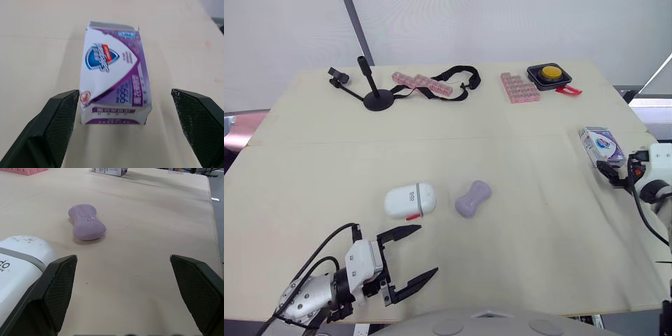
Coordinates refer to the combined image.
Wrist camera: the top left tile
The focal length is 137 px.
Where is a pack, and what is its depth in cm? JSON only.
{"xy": [114, 90], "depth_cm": 9.9}
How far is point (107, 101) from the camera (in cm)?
9.6
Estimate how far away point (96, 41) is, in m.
0.13
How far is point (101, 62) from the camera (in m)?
0.12
